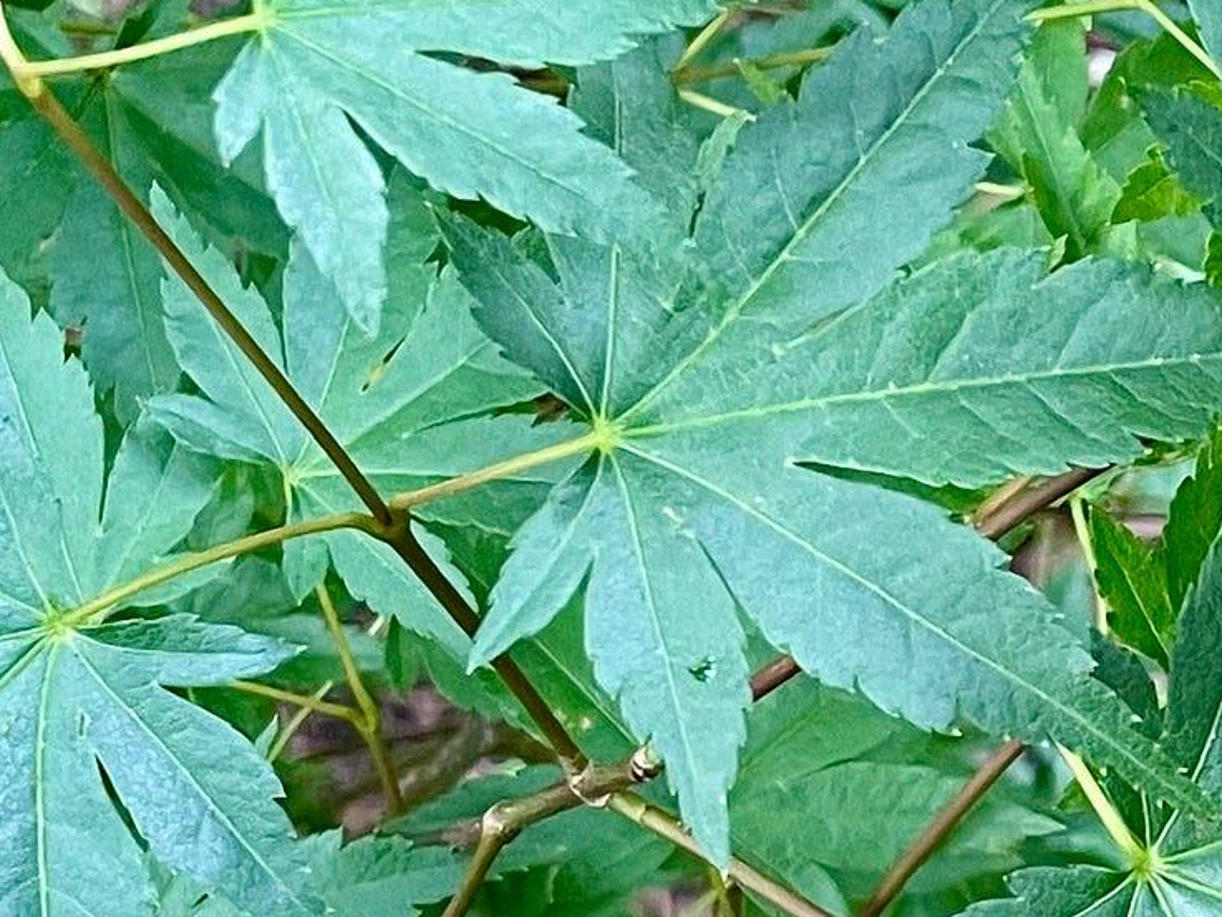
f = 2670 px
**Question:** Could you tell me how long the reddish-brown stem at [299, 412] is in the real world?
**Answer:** 8 centimeters

